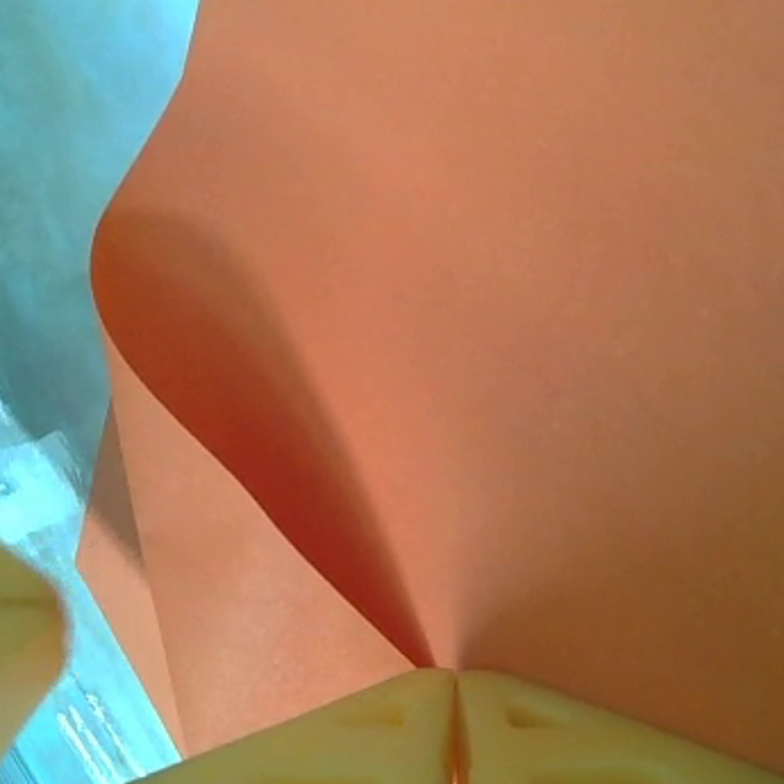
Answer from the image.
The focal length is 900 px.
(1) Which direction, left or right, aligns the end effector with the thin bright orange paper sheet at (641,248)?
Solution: Right.
